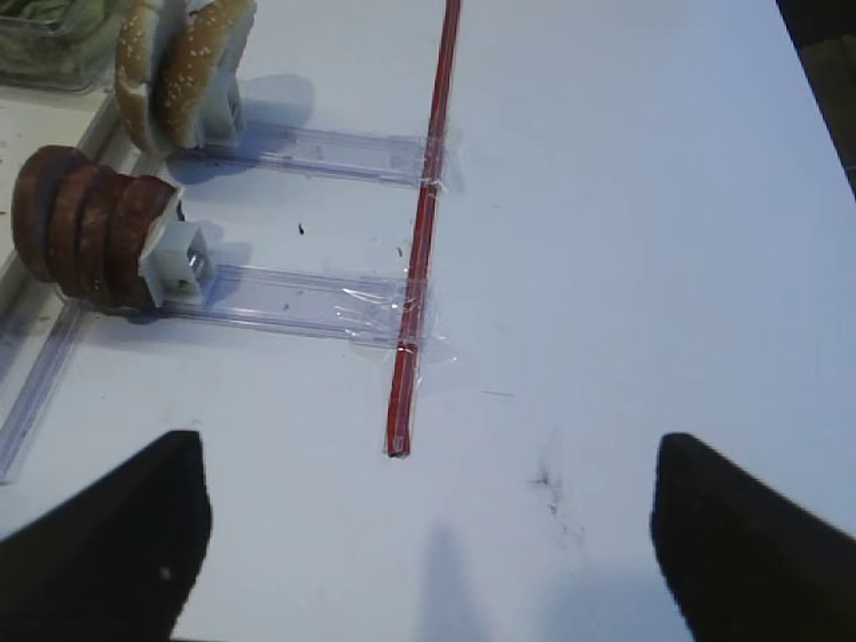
**what's the side-to-side gap from the fingers to the patties at (x=87, y=221)
Give it in inches. Tell me briefly.**
5.8 inches to the left or so.

**Along the line the hand is pointing, how far ahead of the fingertips does the patties at (x=87, y=221) lie, in inches? Tell me briefly.**
7.1 inches from the fingertips.

**In gripper-forward terms, how far away is the white block at (x=175, y=262) from the tips, in inches? Tell me briefly.**
7.5 inches along the approach axis.

**Which way to the white block at (x=175, y=262) from the tool tip, left or right? Tell me briefly.**
That's left.

